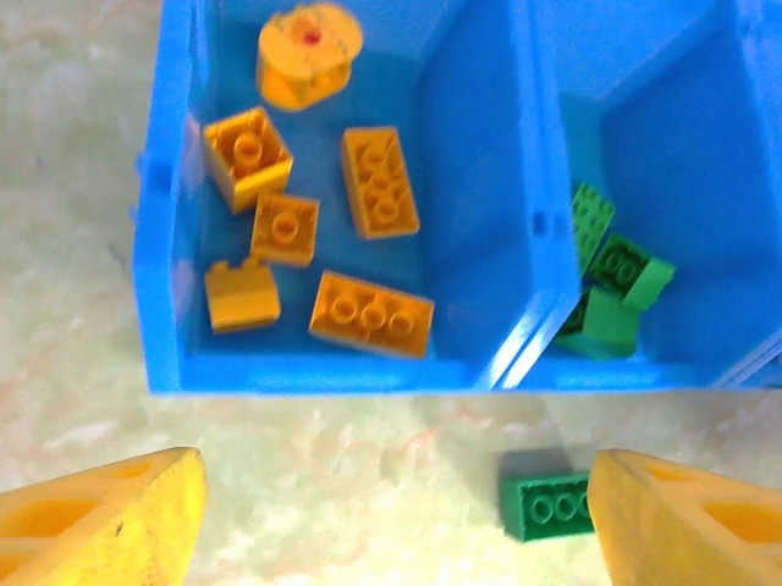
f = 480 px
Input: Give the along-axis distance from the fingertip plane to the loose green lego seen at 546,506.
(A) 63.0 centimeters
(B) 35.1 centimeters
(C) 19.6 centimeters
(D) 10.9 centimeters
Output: D
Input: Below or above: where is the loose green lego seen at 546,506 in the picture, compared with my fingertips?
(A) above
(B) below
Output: B
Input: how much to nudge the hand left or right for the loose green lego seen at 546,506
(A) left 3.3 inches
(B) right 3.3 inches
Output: B
